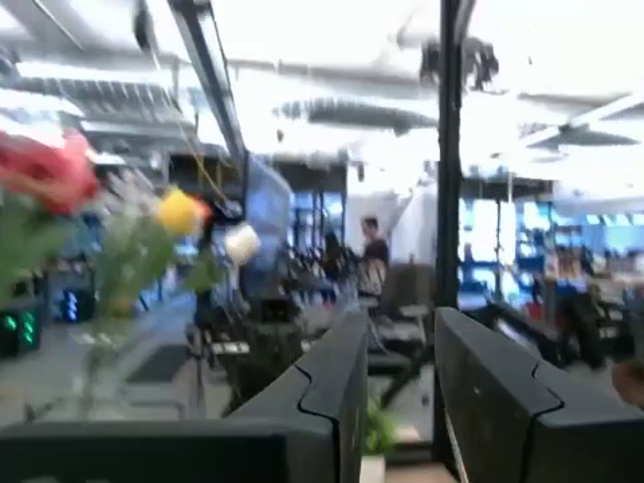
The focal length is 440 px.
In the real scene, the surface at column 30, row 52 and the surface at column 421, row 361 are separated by 425.8 cm, point to point.
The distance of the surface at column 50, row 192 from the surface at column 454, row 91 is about 70.5 cm.
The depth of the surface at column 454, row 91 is 81.0 cm.
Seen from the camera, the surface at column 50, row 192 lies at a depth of 32.2 cm.
